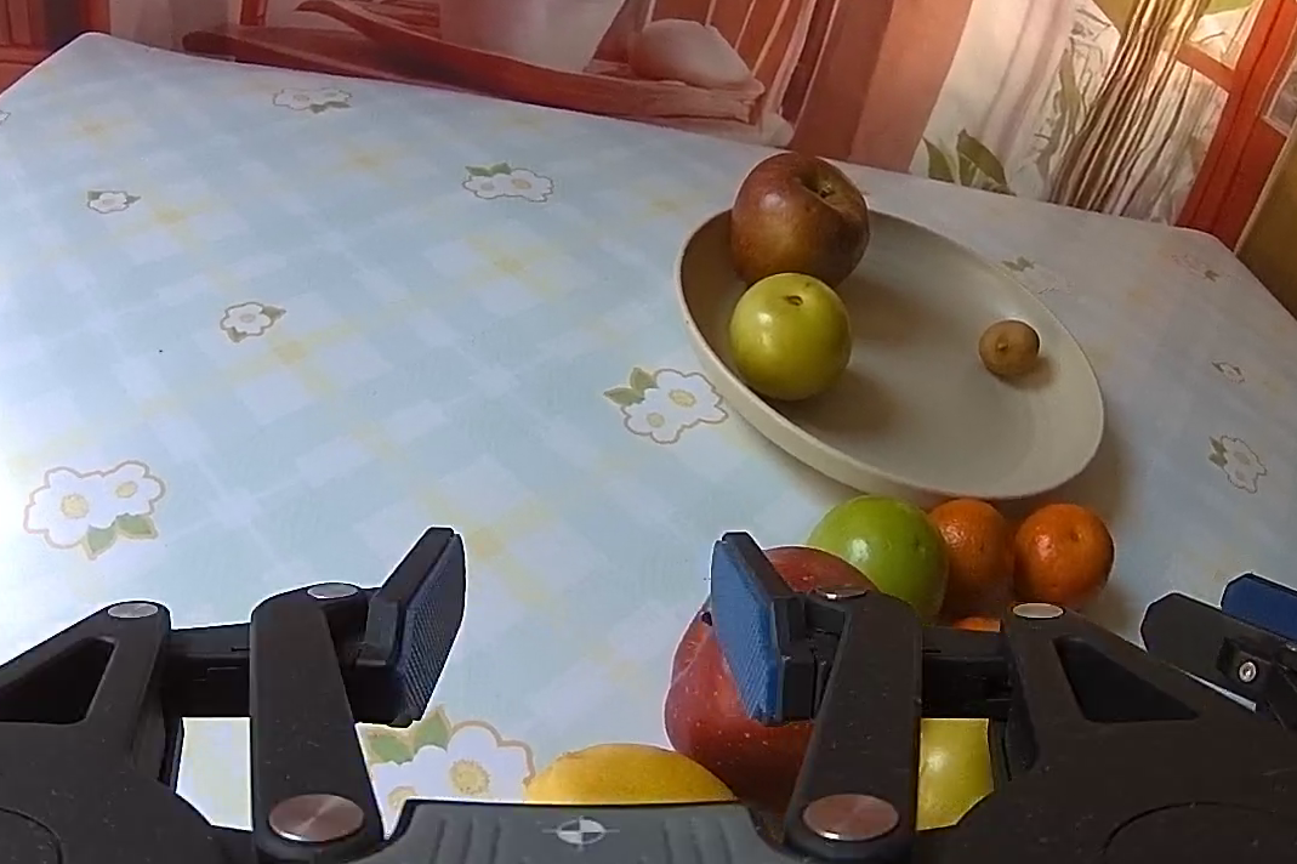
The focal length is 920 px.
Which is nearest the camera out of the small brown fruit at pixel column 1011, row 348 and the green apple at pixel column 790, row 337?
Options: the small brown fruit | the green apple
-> the green apple
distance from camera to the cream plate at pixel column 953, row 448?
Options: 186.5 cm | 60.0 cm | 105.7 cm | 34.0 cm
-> 34.0 cm
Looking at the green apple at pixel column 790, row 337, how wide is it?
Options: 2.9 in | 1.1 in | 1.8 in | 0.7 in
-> 1.8 in
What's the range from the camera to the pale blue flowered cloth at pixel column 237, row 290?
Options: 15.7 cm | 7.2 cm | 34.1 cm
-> 34.1 cm
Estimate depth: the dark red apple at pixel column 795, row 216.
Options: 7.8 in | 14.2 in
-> 14.2 in
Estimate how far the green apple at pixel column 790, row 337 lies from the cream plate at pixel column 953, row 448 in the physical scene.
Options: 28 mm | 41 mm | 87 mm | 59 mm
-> 87 mm
